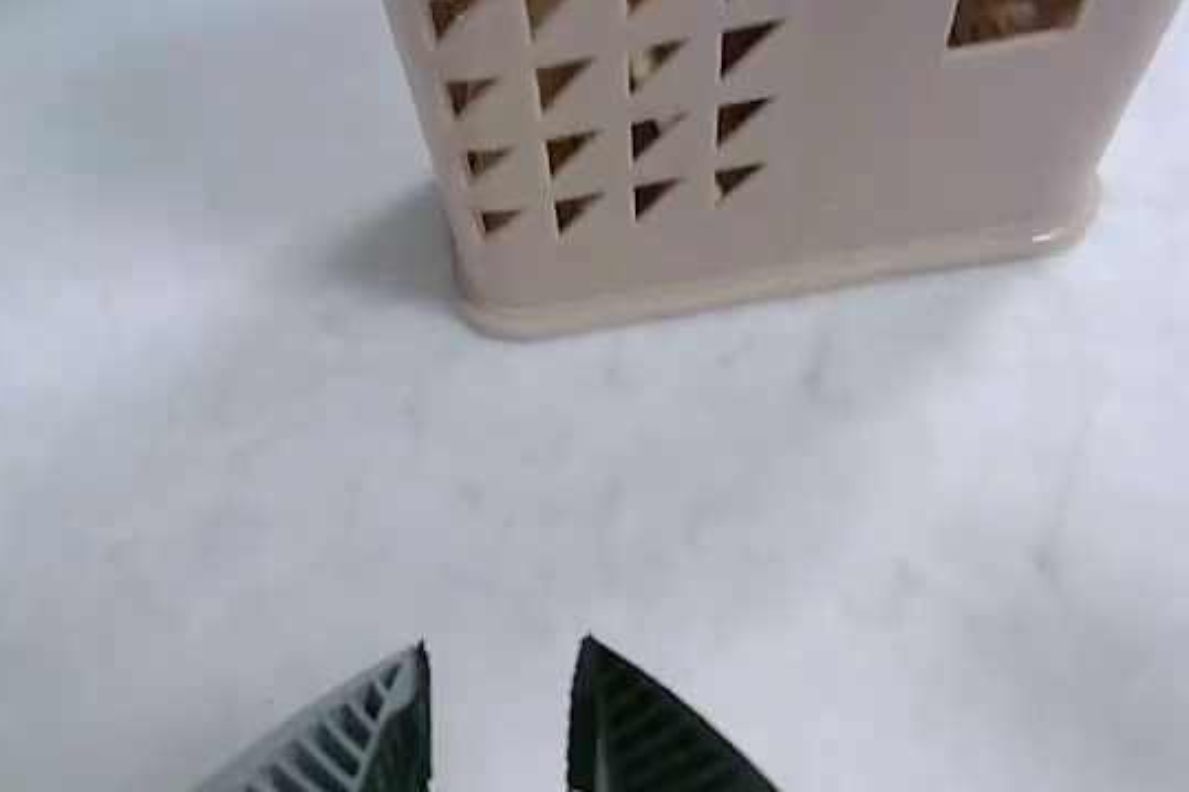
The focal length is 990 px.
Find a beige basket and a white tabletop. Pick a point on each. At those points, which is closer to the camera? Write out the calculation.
Beige basket: at (839, 162), depth ≈ 18.7 cm
White tabletop: at (69, 404), depth ≈ 23.6 cm
Compare the depths: 18.7 < 23.6
Answer: beige basket
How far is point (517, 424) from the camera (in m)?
0.210
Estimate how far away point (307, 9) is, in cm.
29.3
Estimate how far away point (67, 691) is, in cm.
19.9
